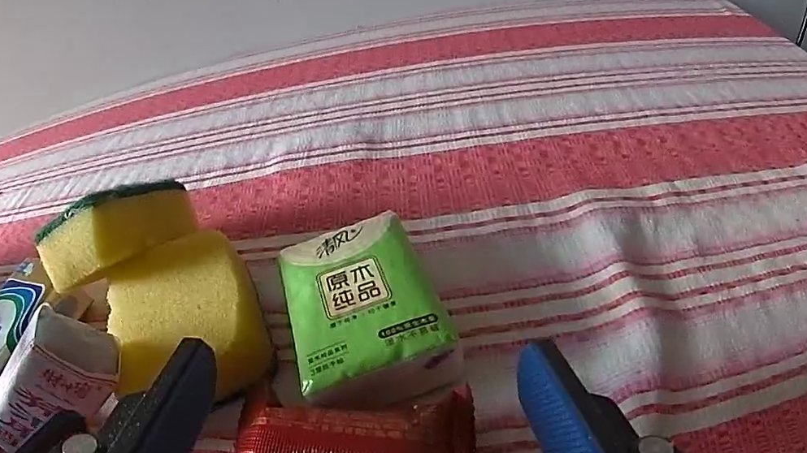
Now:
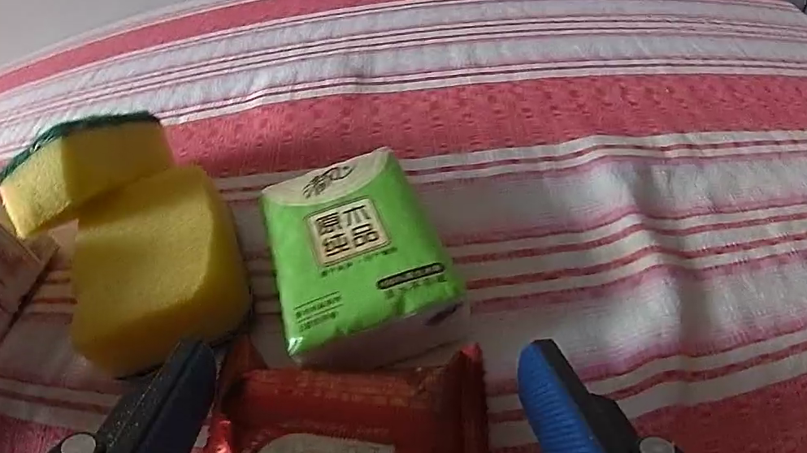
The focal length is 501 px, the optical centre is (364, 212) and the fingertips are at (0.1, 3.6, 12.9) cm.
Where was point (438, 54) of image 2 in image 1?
[443, 118]
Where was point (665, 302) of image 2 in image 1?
[646, 342]
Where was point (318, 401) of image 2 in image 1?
[325, 433]
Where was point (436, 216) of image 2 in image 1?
[436, 272]
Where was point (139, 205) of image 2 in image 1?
[166, 265]
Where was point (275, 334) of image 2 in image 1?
[291, 379]
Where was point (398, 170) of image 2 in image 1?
[400, 232]
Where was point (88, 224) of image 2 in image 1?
[119, 280]
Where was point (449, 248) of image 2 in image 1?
[446, 301]
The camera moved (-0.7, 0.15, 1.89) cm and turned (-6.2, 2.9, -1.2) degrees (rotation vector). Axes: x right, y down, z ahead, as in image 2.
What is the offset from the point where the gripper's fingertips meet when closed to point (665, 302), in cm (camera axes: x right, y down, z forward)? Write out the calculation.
Match in image 1: (646, 342)
Lens distortion: large, but it mostly cancels out here
Corrected for the turn = (646, 342) rotated by (6.2, -2.9, 1.2) degrees = (606, 288)
Parallax in x = 606 - 665 = -59 px
Pixels from centre = 606 - 364 = 242 px
Depth = (focal length * move right - pixels from centre * move ahead) / parallax = (501 * (-0.7) - 242 * 1.89) / (-59) = (-350.7 - 457.38) / (-59) = -808.08 / (-59) = 13.7 cm
Right of the camera: about 9.6 cm
Down from the camera: about 2.9 cm
Offset = (right, down, depth) - fingertips = (9.6, 2.9, 13.7) - (0.1, 3.6, 12.9) = (9.5, -0.7, 0.8) cm
Between the fingers? no
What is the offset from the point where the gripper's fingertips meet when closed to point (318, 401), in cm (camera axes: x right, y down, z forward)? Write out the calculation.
Match in image 1: (325, 433)
Lens distortion: too large to triangulate
Depth: about 10.4 cm
Right of the camera: about -1.0 cm
Down from the camera: about 4.1 cm
Offset = (right, down, depth) - fingertips = (-1.0, 4.1, 10.4) - (0.1, 3.6, 12.9) = (-1.1, 0.5, -2.5) cm
Between the fingers? maybe
